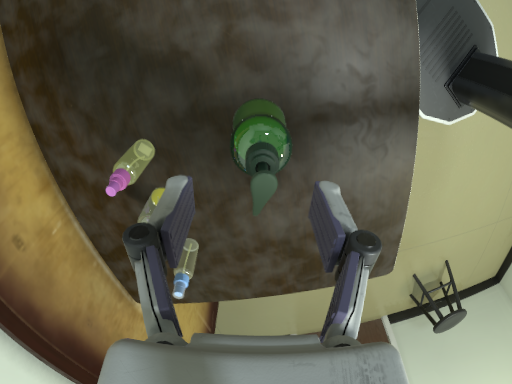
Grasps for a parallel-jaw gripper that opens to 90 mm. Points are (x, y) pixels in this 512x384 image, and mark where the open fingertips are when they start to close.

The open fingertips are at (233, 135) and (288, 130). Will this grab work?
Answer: No

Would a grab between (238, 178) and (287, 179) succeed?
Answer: Yes

